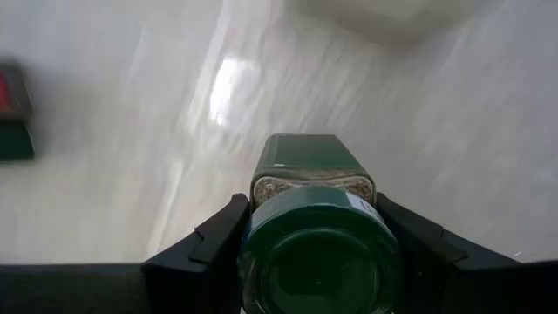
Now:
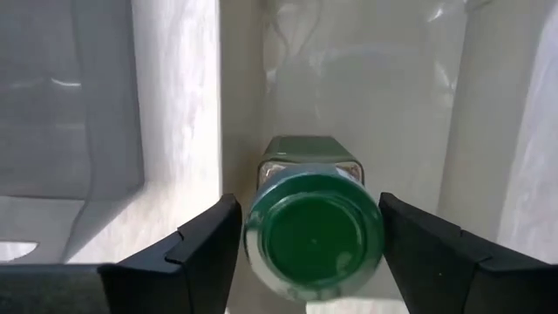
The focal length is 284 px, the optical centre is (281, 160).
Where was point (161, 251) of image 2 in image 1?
on the gripper
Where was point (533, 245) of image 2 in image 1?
[498, 80]
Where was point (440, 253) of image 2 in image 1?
on the gripper
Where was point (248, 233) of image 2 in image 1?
moved
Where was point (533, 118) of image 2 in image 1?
out of view
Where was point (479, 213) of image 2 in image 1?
[466, 34]
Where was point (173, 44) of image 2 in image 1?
out of view
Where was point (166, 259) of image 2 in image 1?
on the gripper
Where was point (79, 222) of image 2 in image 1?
out of view
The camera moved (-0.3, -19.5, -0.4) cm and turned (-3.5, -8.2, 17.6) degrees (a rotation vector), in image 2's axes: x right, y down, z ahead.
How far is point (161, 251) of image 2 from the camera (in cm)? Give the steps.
In image 1: it moves with the camera, so can't triangulate
Depth by eye ≈ 6.3 cm
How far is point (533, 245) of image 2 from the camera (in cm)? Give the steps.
In image 1: (498, 80)
Lens distortion: small
Without the rotation = (498, 80) rotated by (3.5, 8.2, -17.6) degrees = (533, -30)
Shift in y = -30 - 245 = -275 px
Pixels from centre = -30 - 160 = -190 px
Depth = (focal length · move down - pixels from centre · move ahead) / shift = (284 · (-19.5) - (-190) · (-0.4)) / (-275) = (-5538 - 76) / (-275) = -5614 / (-275) = 20.4 cm
